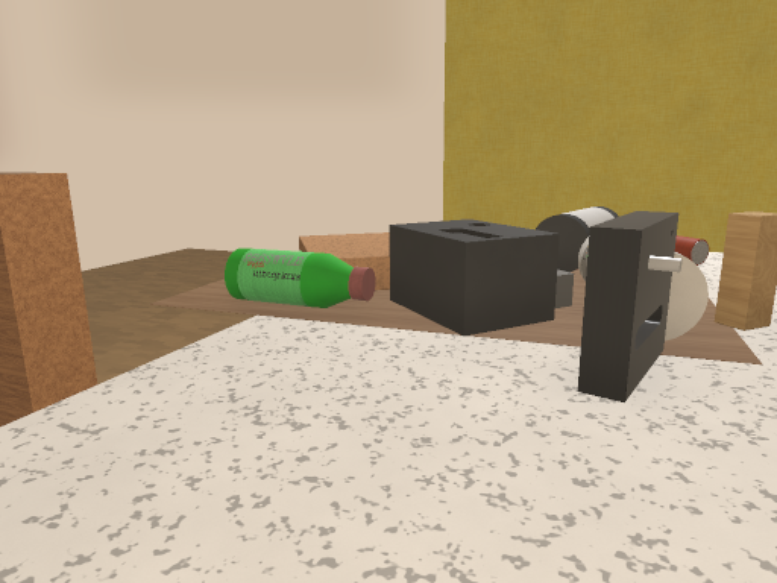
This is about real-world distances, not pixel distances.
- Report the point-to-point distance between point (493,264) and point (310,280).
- 6.4 inches
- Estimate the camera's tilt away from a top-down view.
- 76 degrees
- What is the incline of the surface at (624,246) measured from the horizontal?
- 90 degrees
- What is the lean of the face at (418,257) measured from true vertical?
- 0 degrees
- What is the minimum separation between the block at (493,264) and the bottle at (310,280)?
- 0.9 inches
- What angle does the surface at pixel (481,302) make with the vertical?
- 0 degrees
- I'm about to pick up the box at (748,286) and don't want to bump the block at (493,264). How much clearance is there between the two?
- 5.1 inches
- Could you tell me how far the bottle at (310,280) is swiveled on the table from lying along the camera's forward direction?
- 67 degrees
